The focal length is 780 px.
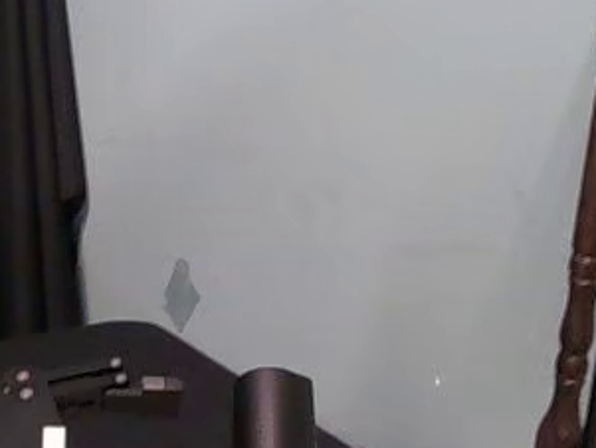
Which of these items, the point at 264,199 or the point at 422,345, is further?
the point at 264,199

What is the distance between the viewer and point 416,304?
521mm

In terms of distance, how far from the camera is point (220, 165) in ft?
2.270

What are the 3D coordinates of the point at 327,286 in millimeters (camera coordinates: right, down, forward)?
(22, 48, 594)

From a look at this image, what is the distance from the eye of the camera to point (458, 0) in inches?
18.61

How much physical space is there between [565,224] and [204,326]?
408 millimetres

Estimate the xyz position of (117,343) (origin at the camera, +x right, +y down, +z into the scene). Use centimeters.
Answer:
(-17.8, 11.9, 75.6)

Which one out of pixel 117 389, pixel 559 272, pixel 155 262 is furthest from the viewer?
pixel 155 262

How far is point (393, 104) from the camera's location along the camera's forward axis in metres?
0.521

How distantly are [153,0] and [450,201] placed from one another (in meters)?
0.401

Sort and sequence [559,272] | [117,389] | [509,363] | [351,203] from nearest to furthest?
[117,389] → [559,272] → [509,363] → [351,203]

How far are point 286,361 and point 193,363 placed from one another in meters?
0.115

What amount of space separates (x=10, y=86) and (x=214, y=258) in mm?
338

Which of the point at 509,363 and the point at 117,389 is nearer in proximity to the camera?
the point at 117,389

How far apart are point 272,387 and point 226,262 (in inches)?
21.11

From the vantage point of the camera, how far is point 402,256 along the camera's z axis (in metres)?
0.528

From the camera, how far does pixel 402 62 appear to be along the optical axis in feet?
1.677

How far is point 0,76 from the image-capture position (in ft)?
2.836

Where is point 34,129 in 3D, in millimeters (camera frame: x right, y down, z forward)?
(-305, -109, 892)

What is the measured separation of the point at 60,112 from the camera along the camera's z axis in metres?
0.907

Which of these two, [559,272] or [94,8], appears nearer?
[559,272]

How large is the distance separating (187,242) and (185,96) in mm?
140

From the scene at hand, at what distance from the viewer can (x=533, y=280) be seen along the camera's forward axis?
0.448 meters
